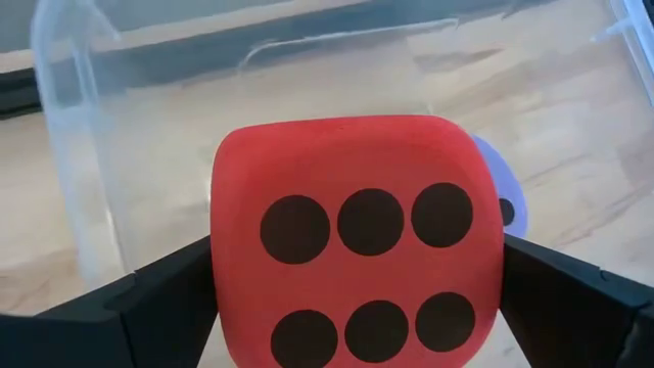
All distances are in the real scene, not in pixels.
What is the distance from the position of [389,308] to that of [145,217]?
0.665 ft

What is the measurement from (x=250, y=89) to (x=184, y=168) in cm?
7.9

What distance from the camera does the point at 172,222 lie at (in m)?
0.23

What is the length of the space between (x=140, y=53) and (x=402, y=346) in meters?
0.26

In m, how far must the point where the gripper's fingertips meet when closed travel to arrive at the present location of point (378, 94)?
0.21

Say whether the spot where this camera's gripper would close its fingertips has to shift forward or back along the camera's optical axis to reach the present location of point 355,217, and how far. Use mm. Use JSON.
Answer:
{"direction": "back", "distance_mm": 32}

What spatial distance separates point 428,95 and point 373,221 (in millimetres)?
253

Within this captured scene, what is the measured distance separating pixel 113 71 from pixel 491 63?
0.33 meters

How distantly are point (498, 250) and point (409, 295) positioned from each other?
1.04 inches

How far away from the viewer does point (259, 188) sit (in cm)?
7.5

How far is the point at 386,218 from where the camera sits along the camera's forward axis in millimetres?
78

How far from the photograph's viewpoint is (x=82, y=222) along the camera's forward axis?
21.6cm

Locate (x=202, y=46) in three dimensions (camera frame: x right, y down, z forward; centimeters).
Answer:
(-9.6, -10.7, 25.0)

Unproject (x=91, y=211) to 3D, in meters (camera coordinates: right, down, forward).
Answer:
(-0.158, 0.016, 0.218)

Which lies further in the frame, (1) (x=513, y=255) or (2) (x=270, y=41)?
(2) (x=270, y=41)

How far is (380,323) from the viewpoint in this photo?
3.14 inches

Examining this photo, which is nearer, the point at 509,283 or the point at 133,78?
the point at 509,283

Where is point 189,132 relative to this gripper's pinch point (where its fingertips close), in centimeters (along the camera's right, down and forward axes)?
(-11.2, -5.9, 13.2)

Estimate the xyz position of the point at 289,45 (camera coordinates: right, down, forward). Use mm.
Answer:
(-32, -117, 271)

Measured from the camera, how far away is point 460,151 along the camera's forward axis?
0.265 ft

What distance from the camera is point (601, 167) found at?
340 mm

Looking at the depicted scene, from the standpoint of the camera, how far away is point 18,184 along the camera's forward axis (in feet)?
0.69

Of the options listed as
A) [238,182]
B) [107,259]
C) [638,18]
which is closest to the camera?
[238,182]

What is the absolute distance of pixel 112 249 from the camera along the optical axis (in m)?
0.22

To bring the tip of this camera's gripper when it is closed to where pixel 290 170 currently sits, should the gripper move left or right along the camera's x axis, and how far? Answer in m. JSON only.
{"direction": "left", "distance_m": 0.019}

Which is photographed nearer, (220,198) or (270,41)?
(220,198)

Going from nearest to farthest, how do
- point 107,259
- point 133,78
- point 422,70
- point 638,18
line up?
point 107,259
point 133,78
point 422,70
point 638,18
